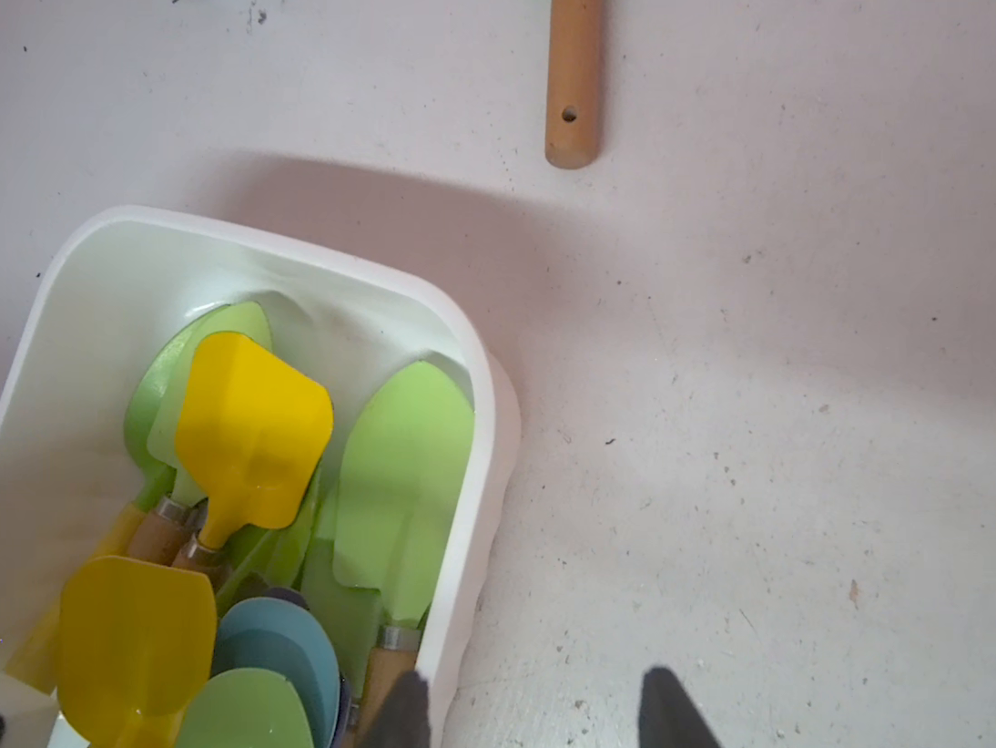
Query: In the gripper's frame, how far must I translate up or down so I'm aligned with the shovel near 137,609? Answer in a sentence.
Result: It's 116mm down in the gripper's frame.
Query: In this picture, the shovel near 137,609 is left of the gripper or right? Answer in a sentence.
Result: I'd say left.
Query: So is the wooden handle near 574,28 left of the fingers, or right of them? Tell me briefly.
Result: Right for the wooden handle near 574,28.
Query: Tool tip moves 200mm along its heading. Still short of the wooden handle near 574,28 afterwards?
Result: yes
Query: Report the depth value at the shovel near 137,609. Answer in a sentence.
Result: It's roughly 258mm from the lens.
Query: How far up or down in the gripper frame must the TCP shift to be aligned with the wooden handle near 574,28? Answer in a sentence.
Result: Offset is 88mm up.
